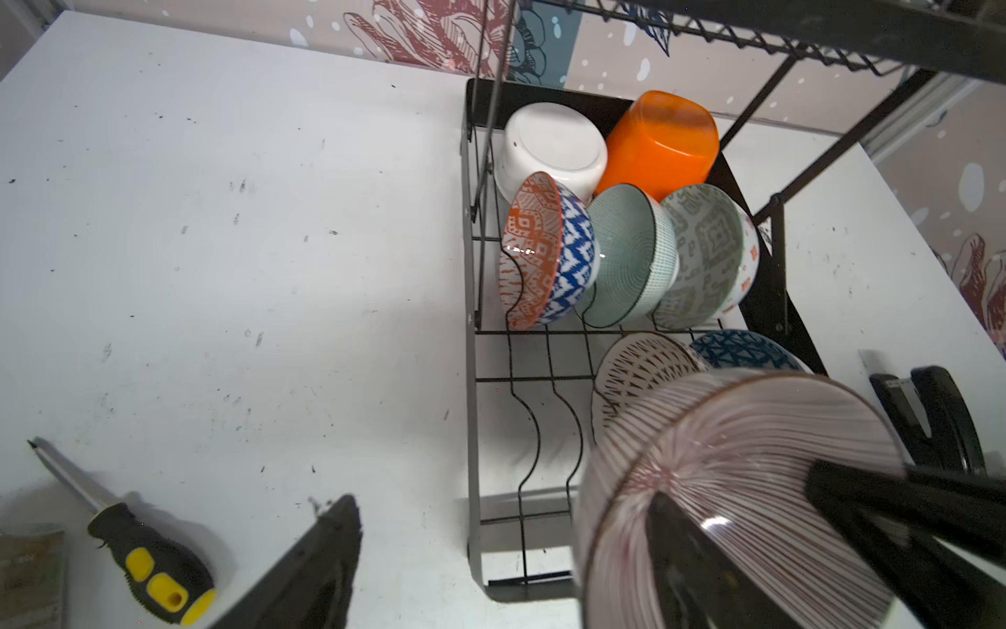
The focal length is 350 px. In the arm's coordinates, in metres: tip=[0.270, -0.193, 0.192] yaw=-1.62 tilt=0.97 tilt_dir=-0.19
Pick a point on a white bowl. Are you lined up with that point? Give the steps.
White bowl: pixel (553, 142)
Where the gripper would land if it went straight down: (446, 511)
Offset right in the picture ≈ 0.074 m
Offset up in the picture ≈ 0.281 m
Picture right, in the arm's axes = (cos(yaw), sin(yaw)) = (cos(-1.62), sin(-1.62)) = (-0.049, -0.999)
Picture up, in the arm's axes = (-sin(yaw), cos(yaw)) = (0.999, -0.049)
Move = offset right · picture right + offset up · picture up = 0.074 · (-0.049, -0.999) + 0.281 · (0.999, -0.049) = (0.277, -0.088) m
New position = tip + move = (0.270, -0.193) + (0.277, -0.088) = (0.547, -0.281) m
Length of the move = √(0.277² + (-0.088)²) = 0.291 m
Lined up (within 0.02 m)? 0.291 ≥ 0.02, so no
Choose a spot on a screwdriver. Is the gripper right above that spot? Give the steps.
Screwdriver: pixel (169, 577)
Where the gripper would land if it went straight down: (446, 511)
Offset right in the picture ≈ -0.152 m
Offset up in the picture ≈ -0.029 m
Picture right, in the arm's axes = (cos(yaw), sin(yaw)) = (cos(-1.62), sin(-1.62)) = (-0.049, -0.999)
Picture up, in the arm's axes = (-sin(yaw), cos(yaw)) = (0.999, -0.049)
Move = offset right · picture right + offset up · picture up = -0.152 · (-0.049, -0.999) + (-0.029) · (0.999, -0.049) = (-0.022, 0.153) m
New position = tip + move = (0.270, -0.193) + (-0.022, 0.153) = (0.248, -0.040) m
Length of the move = √((-0.022)² + 0.153²) = 0.155 m
Lined up (within 0.02 m)? 0.155 ≥ 0.02, so no
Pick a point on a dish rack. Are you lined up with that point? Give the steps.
Dish rack: pixel (532, 370)
Where the gripper would land if it went straight down: (446, 511)
Offset right in the picture ≈ 0.068 m
Offset up in the picture ≈ 0.101 m
Picture right, in the arm's axes = (cos(yaw), sin(yaw)) = (cos(-1.62), sin(-1.62)) = (-0.049, -0.999)
Picture up, in the arm's axes = (-sin(yaw), cos(yaw)) = (0.999, -0.049)
Move = offset right · picture right + offset up · picture up = 0.068 · (-0.049, -0.999) + 0.101 · (0.999, -0.049) = (0.098, -0.073) m
New position = tip + move = (0.270, -0.193) + (0.098, -0.073) = (0.368, -0.266) m
Length of the move = √(0.098² + (-0.073)²) = 0.122 m
Lined up (within 0.02 m)? 0.122 ≥ 0.02, so no
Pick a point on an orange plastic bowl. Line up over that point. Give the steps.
Orange plastic bowl: pixel (665, 136)
Where the gripper would land if it went straight down: (446, 511)
Offset right in the picture ≈ 0.172 m
Offset up in the picture ≈ 0.280 m
Picture right, in the arm's axes = (cos(yaw), sin(yaw)) = (cos(-1.62), sin(-1.62)) = (-0.049, -0.999)
Picture up, in the arm's axes = (-sin(yaw), cos(yaw)) = (0.999, -0.049)
Move = offset right · picture right + offset up · picture up = 0.172 · (-0.049, -0.999) + 0.280 · (0.999, -0.049) = (0.271, -0.186) m
New position = tip + move = (0.270, -0.193) + (0.271, -0.186) = (0.541, -0.379) m
Length of the move = √(0.271² + (-0.186)²) = 0.329 m
Lined up already (within 0.02 m)? 0.329 ≥ 0.02, so no
